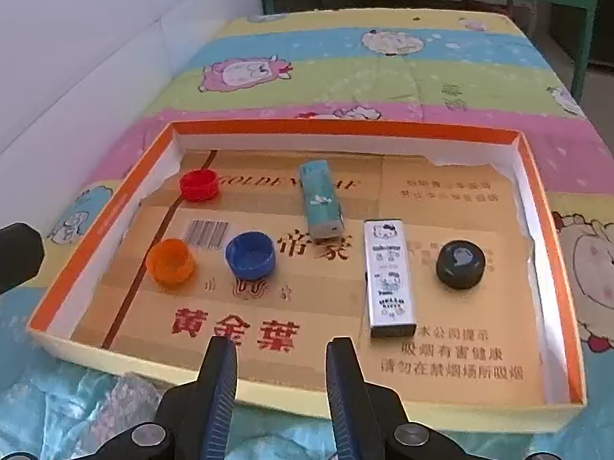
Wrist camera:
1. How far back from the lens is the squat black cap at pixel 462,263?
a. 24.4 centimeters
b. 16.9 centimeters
a.
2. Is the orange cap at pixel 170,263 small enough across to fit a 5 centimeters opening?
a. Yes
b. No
a.
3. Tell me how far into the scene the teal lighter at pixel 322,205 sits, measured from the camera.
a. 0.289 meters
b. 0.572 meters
a.
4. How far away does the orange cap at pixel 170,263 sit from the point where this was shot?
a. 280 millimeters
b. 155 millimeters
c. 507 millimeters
a.
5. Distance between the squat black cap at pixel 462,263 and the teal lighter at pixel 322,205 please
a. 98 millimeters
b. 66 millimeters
a.
